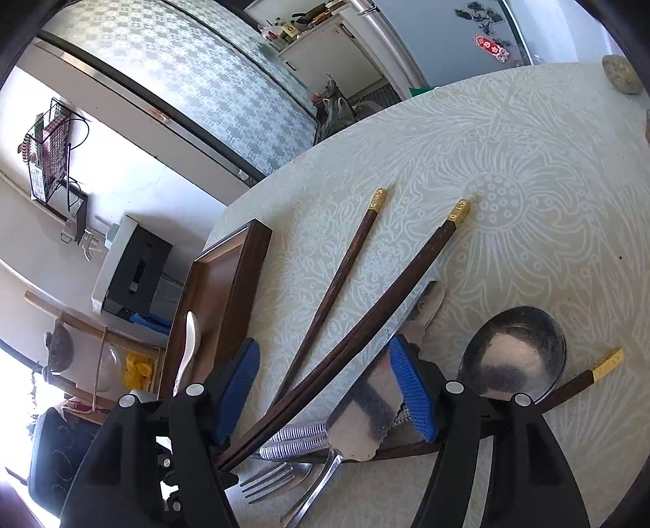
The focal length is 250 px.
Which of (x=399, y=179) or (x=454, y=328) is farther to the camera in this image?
(x=399, y=179)

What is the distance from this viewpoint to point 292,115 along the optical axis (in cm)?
130.1

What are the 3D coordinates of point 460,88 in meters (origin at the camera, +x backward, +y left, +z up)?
(-0.190, -0.152, 0.208)

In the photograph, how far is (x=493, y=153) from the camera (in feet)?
0.459

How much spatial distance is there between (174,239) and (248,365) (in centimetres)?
98.9

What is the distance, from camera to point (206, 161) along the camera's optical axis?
688mm

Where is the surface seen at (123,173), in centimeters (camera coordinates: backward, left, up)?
(-55.7, 64.6, 32.3)

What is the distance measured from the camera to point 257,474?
148mm

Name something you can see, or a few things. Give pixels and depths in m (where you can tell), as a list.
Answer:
- chopstick [585, 378]
- fork [268, 483]: 0.139 m
- gripped chopsticks [366, 321]
- tray [228, 276]
- flat metal server [362, 410]: 0.117 m
- metal spoon [516, 358]: 0.086 m

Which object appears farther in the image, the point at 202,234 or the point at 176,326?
the point at 202,234

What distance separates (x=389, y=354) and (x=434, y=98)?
269 millimetres

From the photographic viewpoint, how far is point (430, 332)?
0.415 feet

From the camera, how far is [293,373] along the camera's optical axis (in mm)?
174

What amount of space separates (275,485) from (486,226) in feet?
0.764

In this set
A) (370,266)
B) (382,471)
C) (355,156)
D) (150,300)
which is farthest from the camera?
(150,300)

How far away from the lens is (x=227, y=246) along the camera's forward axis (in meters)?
0.318

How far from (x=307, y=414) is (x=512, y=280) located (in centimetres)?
15.3

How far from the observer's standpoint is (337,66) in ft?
4.617
